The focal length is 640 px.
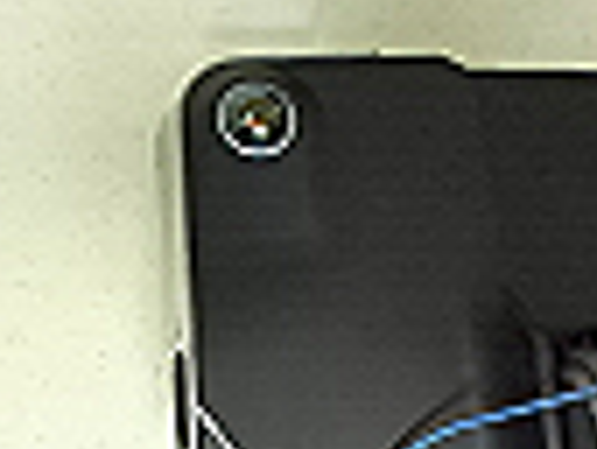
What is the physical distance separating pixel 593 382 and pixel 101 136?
0.576 metres

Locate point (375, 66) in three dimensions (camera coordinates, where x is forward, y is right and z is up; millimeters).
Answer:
(486, 60, 120)

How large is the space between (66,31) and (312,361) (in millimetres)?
513

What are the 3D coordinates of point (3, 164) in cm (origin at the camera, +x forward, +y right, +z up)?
(73.3, -30.0, 6.1)

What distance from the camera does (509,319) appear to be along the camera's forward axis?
423mm

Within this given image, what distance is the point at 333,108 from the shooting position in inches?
18.77

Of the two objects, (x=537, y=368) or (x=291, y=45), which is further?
(x=291, y=45)

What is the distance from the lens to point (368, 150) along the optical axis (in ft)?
1.544

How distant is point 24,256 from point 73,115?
0.517ft

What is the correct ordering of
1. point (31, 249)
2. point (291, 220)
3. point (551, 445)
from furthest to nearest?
point (31, 249) → point (291, 220) → point (551, 445)

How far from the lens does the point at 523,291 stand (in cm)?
47.4

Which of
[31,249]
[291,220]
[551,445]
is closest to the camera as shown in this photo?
[551,445]

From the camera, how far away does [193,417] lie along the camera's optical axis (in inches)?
16.70

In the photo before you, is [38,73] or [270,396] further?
[38,73]

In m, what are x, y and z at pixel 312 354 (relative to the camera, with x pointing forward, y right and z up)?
(0.433, 0.010, -0.088)

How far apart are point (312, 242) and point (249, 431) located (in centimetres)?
13.3

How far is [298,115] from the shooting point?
469 mm

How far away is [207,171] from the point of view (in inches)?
18.10

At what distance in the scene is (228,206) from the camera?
0.456 m

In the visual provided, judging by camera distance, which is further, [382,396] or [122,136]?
[122,136]

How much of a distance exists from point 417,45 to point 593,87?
0.292 metres

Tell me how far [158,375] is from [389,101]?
0.403 m

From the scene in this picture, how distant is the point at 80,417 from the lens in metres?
0.698
